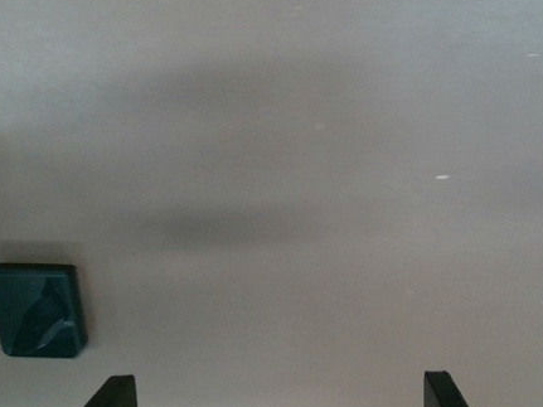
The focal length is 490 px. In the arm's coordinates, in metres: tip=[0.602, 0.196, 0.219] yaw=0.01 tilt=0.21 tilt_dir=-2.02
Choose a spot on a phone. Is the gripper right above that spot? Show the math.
Phone: pixel (35, 310)
Where the gripper would land: (323, 195)
Error right in the picture ≈ -0.238 m
Error up in the picture ≈ -0.097 m
Picture right, in the arm's axes = (cos(yaw), sin(yaw)) = (cos(0.01), sin(0.01)) = (1.000, 0.010)
Picture up, in the arm's axes = (-sin(yaw), cos(yaw)) = (-0.010, 1.000)
Move = error right × picture right + error up × picture up = -0.238 × (1.000, 0.010) + (-0.097) × (-0.010, 1.000) = (-0.237, -0.099) m
New position = tip + move = (0.602, 0.196) + (-0.237, -0.099) = (0.365, 0.097) m
Length of the move = √((-0.237)² + (-0.099)²) = 0.257 m
Lined up (within 0.02 m)? 0.257 ≥ 0.02, so no
